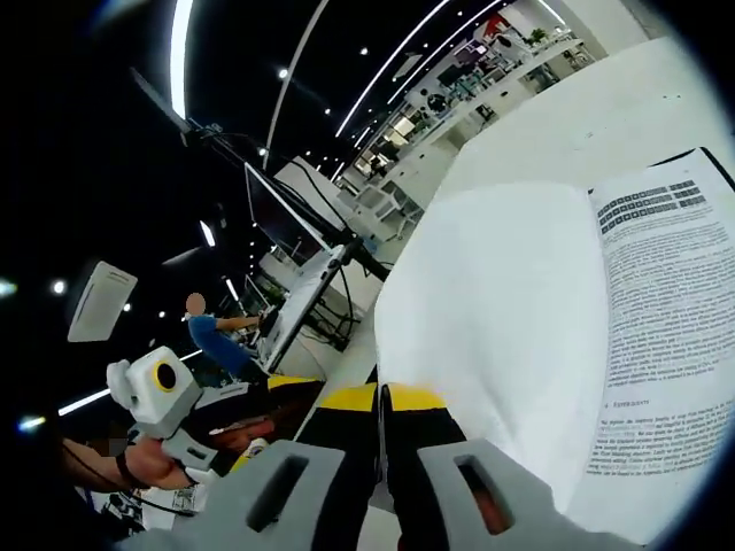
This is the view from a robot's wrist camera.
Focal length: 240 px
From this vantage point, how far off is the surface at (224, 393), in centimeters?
18.6 cm
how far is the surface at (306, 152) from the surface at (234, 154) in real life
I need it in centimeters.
517.2 cm
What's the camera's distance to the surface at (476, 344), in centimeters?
21.1 cm
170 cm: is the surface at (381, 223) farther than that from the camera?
Yes
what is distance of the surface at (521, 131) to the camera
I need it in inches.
17.7 in
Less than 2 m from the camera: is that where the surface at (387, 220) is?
No
